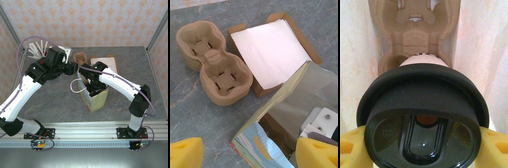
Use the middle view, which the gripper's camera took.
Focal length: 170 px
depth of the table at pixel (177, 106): 41.1 centimetres
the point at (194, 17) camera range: 52.9 centimetres
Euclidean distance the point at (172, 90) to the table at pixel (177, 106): 4.5 centimetres
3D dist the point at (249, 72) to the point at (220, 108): 12.7 centimetres
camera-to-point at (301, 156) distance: 8.7 centimetres
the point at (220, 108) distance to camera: 43.2 centimetres
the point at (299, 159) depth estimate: 9.0 centimetres
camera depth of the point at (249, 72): 38.3 centimetres
